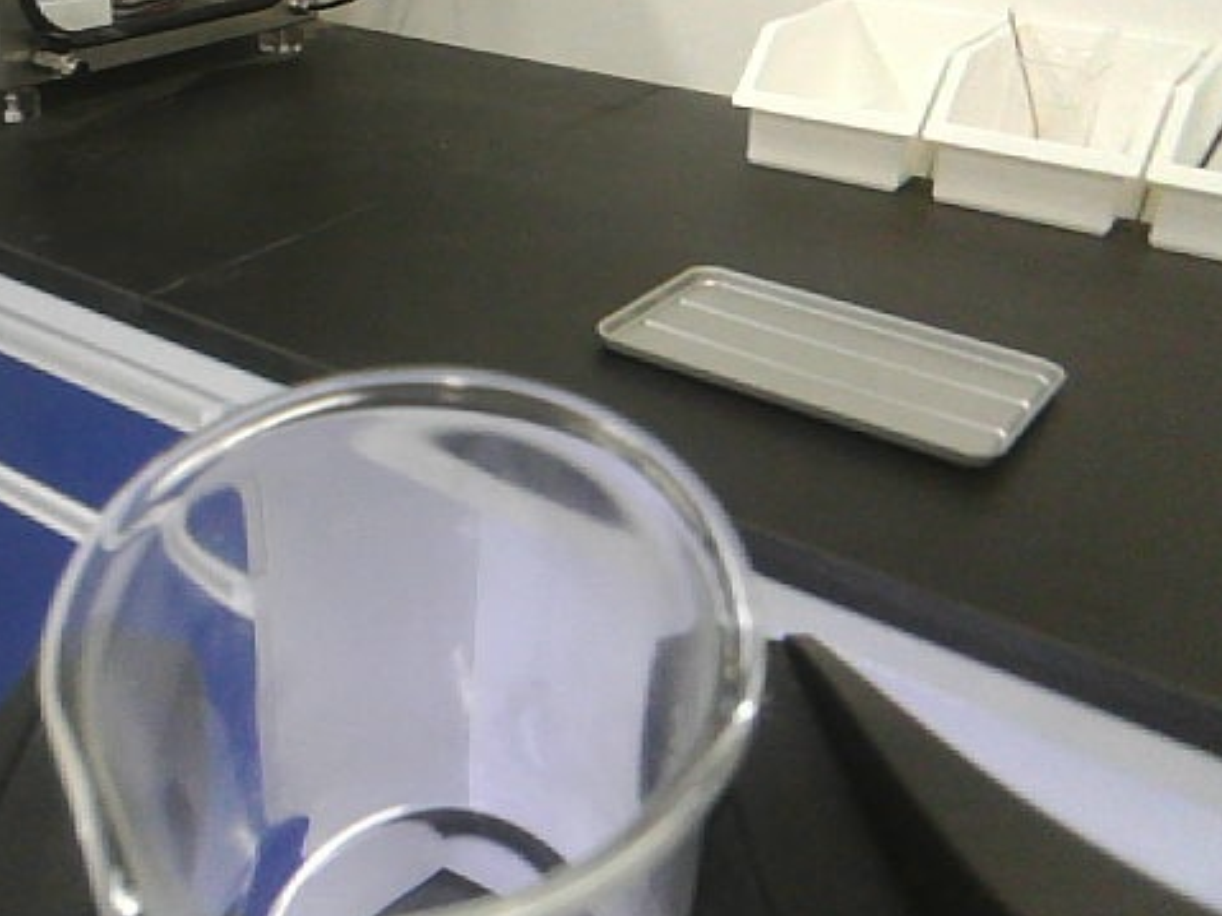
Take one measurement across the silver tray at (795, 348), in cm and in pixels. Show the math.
Physical size: about 24.2 cm
Endpoints: (638, 301), (1031, 419)
Apparent size = sqrt((1031 - 638)^2 + (419 - 301)^2) = 410 px
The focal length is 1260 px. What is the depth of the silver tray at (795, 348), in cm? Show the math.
Distance = focal length * physical size / apparent size = 1260 * 24.2 / 410 = 74.4 cm
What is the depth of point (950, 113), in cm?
101.7
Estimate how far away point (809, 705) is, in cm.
10.3
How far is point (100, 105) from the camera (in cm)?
126.7
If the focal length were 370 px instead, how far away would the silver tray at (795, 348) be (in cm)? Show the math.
Distance = focal length * physical size / apparent size = 370 * 24.2 / 410 = 21.8 cm
